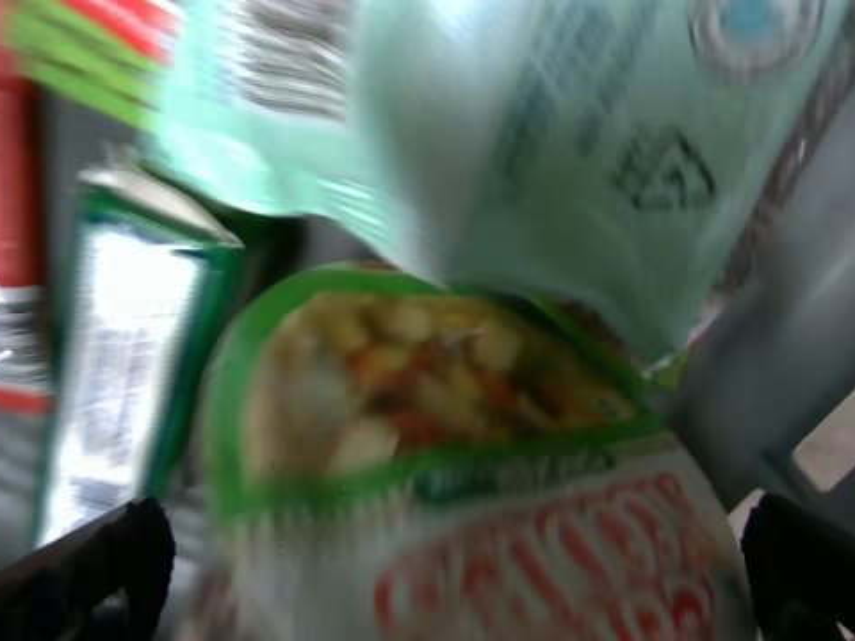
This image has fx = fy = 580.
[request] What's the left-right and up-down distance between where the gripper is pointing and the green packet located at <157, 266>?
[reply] Jog 0.051 metres to the left and 0.038 metres up.
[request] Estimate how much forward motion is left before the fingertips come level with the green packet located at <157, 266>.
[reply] The green packet located at <157, 266>: 0.021 metres.
